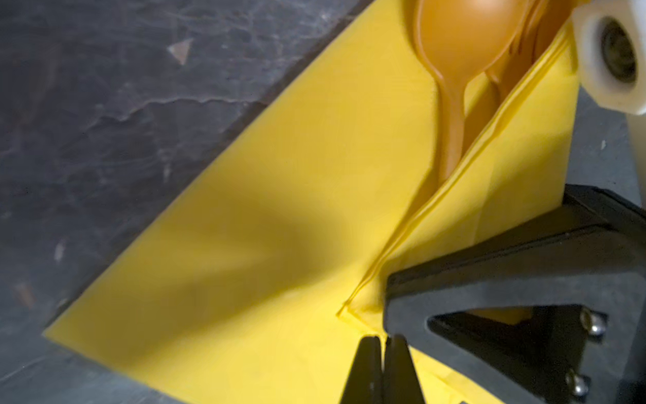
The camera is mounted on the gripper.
Which is nearer to the camera, would you say: the spot at pixel [403, 205] or the orange spoon seen at [468, 1]?
(a) the spot at pixel [403, 205]
(b) the orange spoon seen at [468, 1]

(b) the orange spoon seen at [468, 1]

Give me the direct distance from the orange spoon seen at [468, 1] to the paper napkin seen at [255, 236].
(a) 5cm
(b) 9cm

(b) 9cm

From where this photo was taken, how far away is the paper napkin seen at [255, 236]?
(a) 11cm
(b) 6cm
(c) 3cm

(a) 11cm

How far into the scene is the spot at pixel [322, 403], counting from the camera?
(a) 14cm
(b) 21cm
(c) 6cm
(d) 9cm

(a) 14cm

Distance from camera to the spot at pixel [392, 7]: does it exceed 7cm?
(a) Yes
(b) No

(a) Yes

